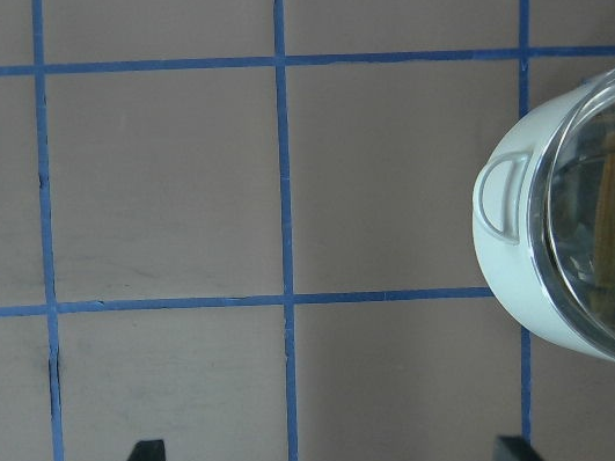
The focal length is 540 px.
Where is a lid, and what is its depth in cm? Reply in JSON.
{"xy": [593, 210], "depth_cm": 50.5}
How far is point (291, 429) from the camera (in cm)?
54.9
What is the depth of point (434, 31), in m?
0.533
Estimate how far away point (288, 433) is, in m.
0.549
